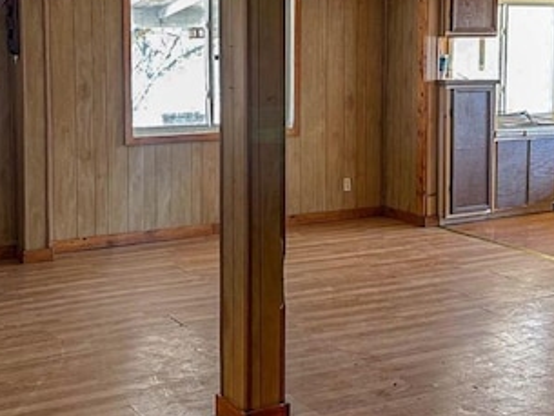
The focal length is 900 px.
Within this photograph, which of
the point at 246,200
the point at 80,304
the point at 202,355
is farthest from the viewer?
the point at 80,304

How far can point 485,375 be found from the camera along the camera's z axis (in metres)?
4.37

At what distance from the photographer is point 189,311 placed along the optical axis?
5268 millimetres

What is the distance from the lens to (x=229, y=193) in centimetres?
358

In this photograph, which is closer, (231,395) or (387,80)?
(231,395)

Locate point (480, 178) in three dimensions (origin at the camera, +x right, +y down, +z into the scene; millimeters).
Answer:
(1758, -259, 7856)

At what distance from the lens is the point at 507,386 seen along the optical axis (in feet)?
13.9

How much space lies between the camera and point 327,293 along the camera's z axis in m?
5.66

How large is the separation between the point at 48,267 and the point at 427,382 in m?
3.00

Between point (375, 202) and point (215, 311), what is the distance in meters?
3.17

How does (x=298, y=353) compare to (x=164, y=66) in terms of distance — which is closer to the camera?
(x=298, y=353)

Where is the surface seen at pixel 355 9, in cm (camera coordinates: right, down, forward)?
(68, -171, 766)

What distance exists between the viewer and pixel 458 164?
7.69 metres

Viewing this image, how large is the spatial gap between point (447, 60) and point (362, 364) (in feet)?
12.6

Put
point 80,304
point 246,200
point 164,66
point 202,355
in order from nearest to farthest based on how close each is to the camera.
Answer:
point 246,200 → point 202,355 → point 80,304 → point 164,66

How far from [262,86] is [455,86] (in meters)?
4.42

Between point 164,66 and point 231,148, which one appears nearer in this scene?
point 231,148

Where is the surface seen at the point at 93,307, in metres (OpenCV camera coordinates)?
(-1.08, 0.58, 5.30)

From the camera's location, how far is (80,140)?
655 cm

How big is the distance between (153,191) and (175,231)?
38 centimetres

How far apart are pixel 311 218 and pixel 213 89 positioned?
146 cm

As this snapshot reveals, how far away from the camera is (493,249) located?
6.91 m

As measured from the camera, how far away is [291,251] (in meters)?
6.75
